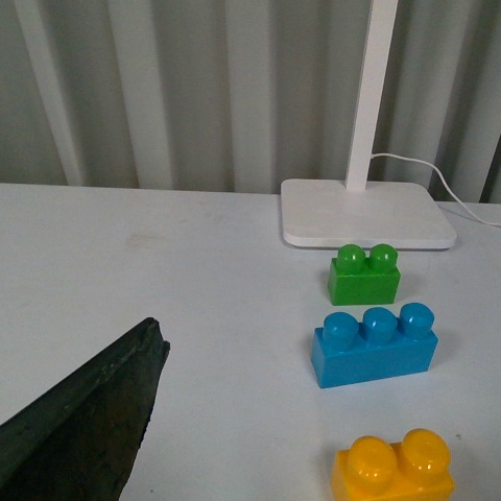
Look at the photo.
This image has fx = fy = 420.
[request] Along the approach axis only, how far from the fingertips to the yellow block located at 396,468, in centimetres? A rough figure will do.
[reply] 6 centimetres or so.
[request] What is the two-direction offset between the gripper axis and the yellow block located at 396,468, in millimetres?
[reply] It's 46 millimetres right and 143 millimetres down.
